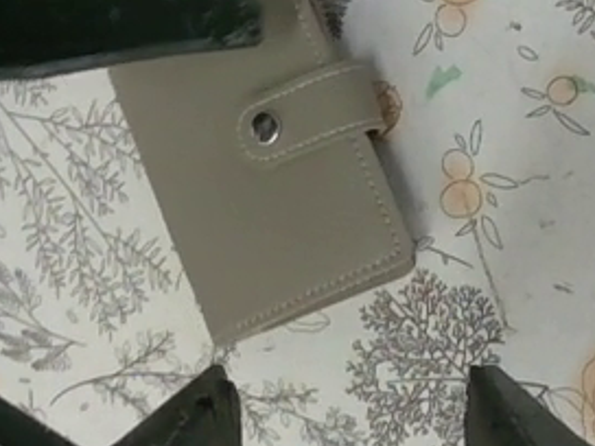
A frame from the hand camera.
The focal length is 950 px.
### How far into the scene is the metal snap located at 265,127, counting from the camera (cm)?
about 28.4 cm

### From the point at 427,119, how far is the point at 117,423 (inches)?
about 6.3 in

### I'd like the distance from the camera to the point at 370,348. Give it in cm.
about 29.0 cm

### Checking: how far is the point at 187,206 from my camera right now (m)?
about 0.299 m

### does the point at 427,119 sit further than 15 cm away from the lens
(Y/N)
Y

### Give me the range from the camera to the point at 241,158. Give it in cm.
about 28.9 cm

